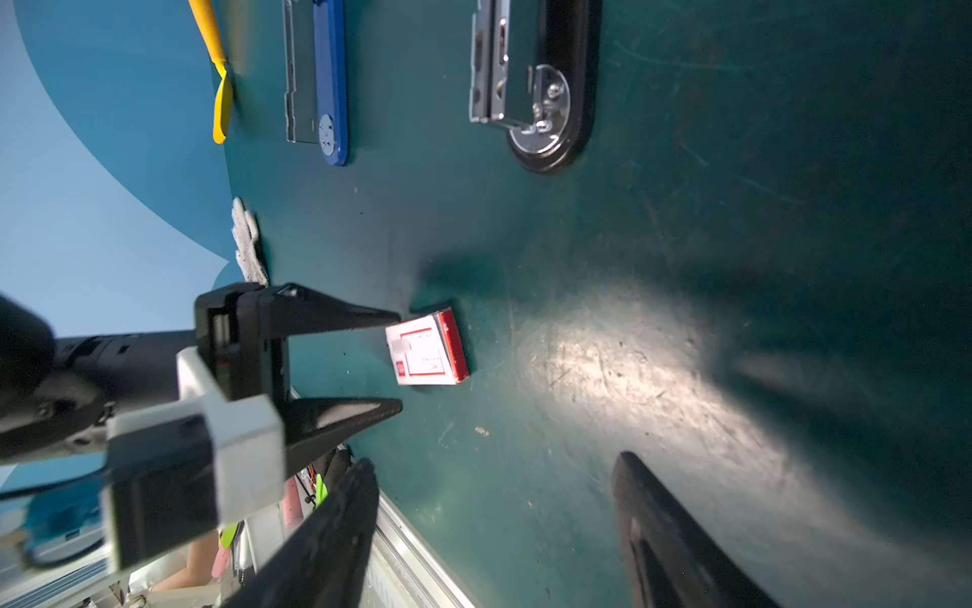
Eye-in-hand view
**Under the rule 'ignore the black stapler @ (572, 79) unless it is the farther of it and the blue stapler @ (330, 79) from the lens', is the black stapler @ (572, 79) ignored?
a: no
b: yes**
b

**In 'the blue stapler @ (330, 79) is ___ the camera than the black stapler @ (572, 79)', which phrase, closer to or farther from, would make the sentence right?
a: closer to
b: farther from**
b

